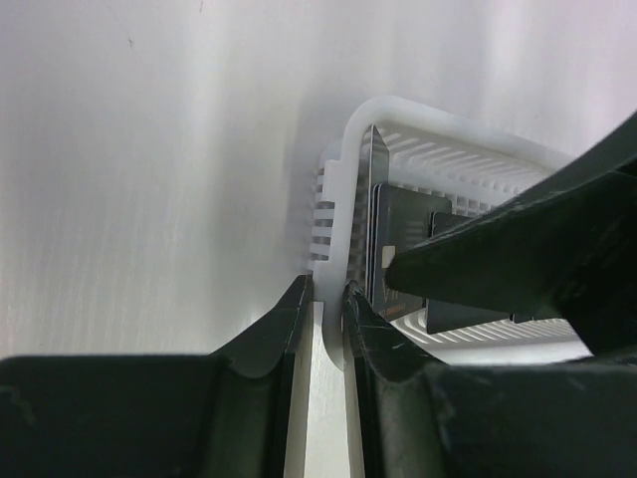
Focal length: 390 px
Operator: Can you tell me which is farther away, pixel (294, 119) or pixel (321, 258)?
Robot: Pixel (294, 119).
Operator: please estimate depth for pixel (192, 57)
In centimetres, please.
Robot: 14.8 centimeters.
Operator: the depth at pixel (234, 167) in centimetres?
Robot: 15.9 centimeters.
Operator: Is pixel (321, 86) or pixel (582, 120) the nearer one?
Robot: Pixel (321, 86).
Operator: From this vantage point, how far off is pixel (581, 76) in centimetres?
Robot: 27.4 centimeters.
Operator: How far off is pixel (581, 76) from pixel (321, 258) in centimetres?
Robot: 25.6 centimeters.
